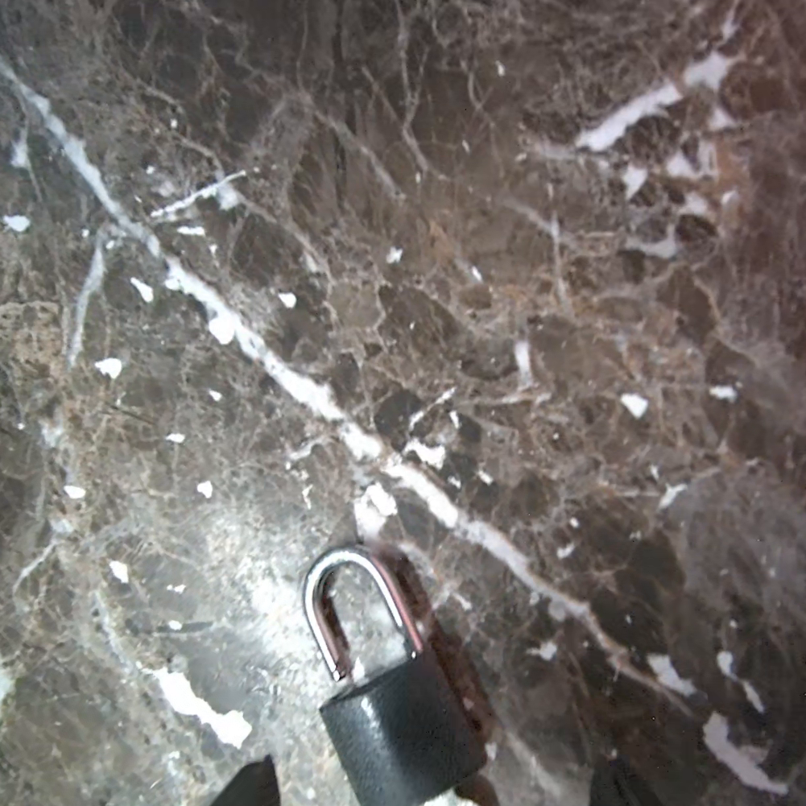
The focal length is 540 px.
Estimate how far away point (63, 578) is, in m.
0.157
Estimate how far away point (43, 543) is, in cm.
15.8
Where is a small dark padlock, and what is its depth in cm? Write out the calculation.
Location: (401, 734)
Edge pixels: (323, 704), (427, 650)
Span in pixels = √((427 − 323)² + (704 − 650)²) = 117 px
True span ≈ 2.8 cm
Depth = focal length × true span ÷ span in pixels = 540 × 2.8 ÷ 117 = 12.9 cm
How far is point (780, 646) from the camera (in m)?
0.123
